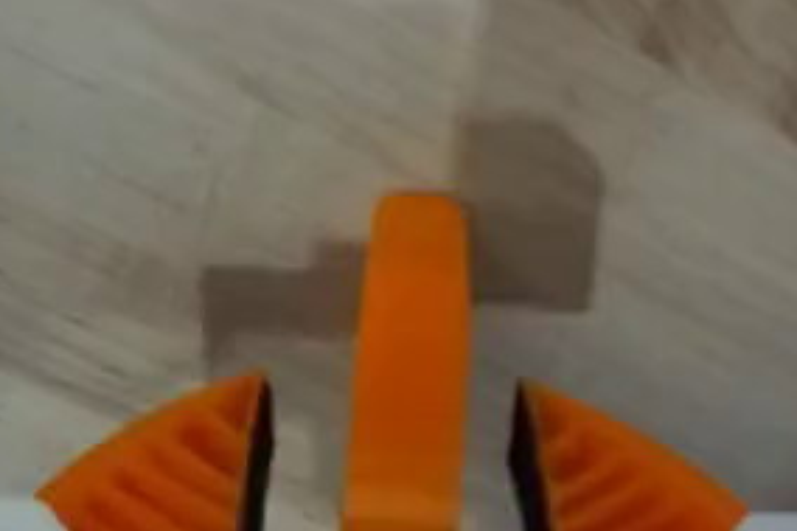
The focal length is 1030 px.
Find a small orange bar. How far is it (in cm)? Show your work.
Position in the image: (411, 372)
Endpoints: (351, 393), (466, 400)
Apparent size = √((466 − 351)² + (400 − 393)²) = 115 px
Actual size ≈ 2.0 cm
Distance from the camera = focal length × actual size ÷ apparent size = 1030 × 2.0 ÷ 115 = 17.9 cm
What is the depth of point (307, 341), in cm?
24.8
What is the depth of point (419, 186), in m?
0.228
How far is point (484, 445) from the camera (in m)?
0.259
